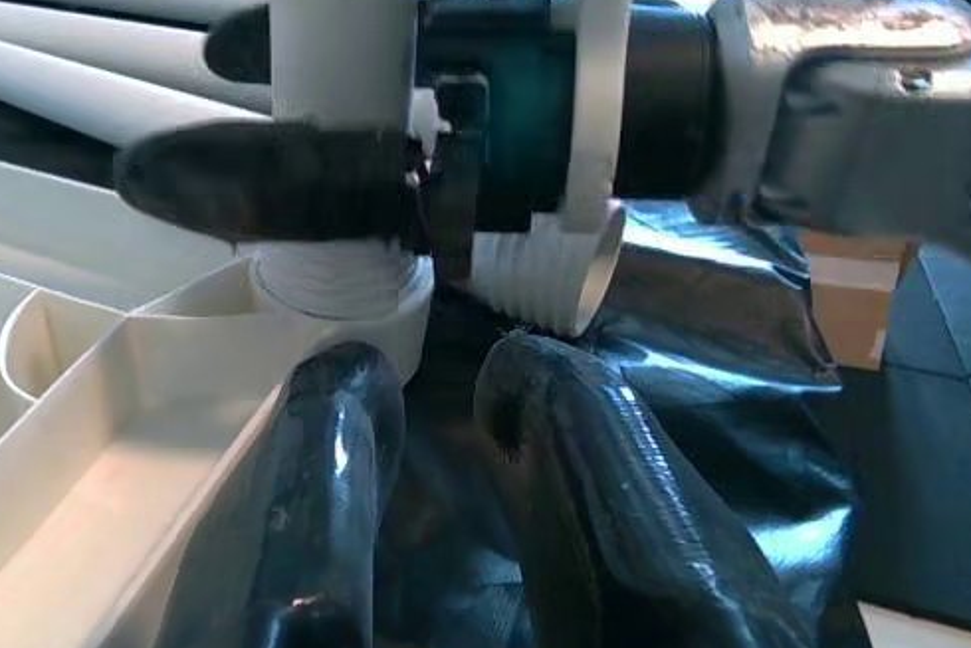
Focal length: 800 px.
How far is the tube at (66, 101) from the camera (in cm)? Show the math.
Real span ≈ 2.7 cm
Endpoints: (60, 123), (77, 64)
Apparent span = sqrt((77 - 60)^2 + (123 - 64)^2) = 61 px
Depth = focal length * real span / apparent span = 800 * 2.7 / 61 = 35.4 cm
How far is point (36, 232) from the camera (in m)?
0.267
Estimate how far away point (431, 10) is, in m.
0.189
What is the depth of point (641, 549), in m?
0.062
